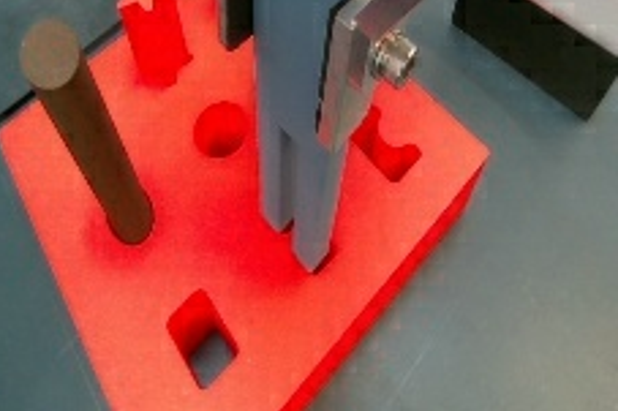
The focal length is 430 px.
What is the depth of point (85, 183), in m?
0.268
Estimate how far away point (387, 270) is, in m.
0.226
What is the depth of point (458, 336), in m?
0.256
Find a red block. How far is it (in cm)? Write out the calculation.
Location: (148, 9)
Edges: (130, 36), (179, 19)
Size in pixels = √((179 - 130)² + (36 - 19)²) = 52 px
True size ≈ 3.3 cm
Distance from the camera = focal length · true size / size in pixels = 430 · 3.3 / 52 = 27.3 cm
